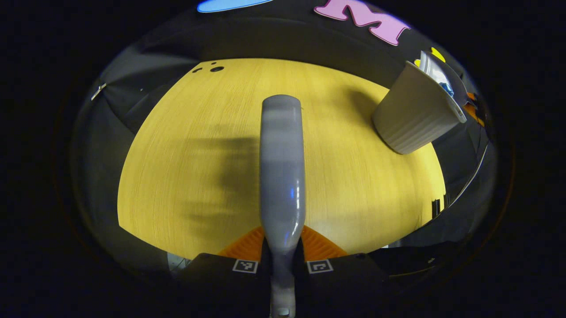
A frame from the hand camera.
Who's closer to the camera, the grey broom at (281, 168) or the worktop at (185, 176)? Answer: The grey broom is closer.
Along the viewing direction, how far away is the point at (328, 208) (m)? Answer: It's about 0.226m away.
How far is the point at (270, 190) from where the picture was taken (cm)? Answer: It's roughly 10.3cm from the lens.
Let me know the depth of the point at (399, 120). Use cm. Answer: 23.1cm or so.
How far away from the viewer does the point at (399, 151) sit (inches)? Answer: Close to 11.9in.
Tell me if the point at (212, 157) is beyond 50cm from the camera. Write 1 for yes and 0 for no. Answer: 0
